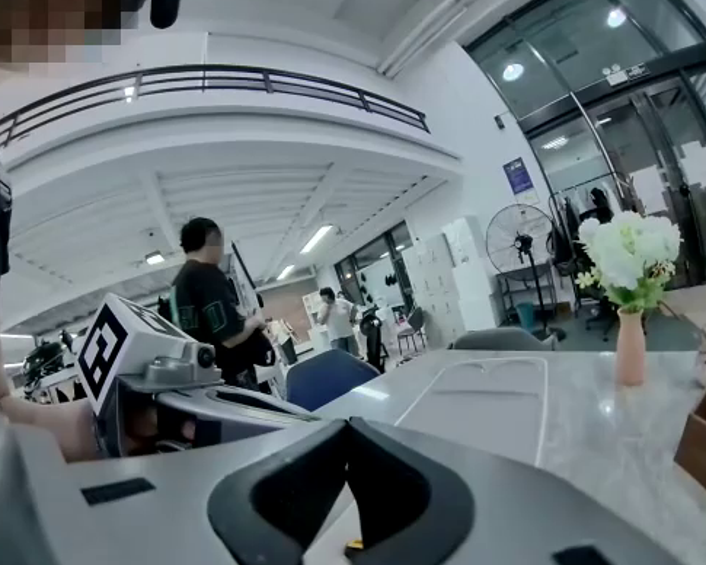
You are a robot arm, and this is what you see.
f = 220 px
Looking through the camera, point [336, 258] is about 504 centimeters away.
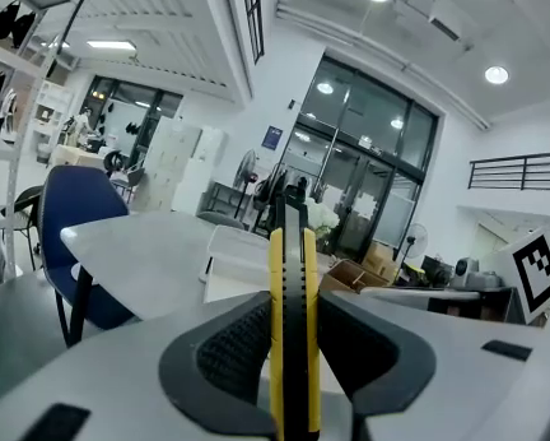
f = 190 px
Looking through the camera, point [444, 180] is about 359 centimeters away.
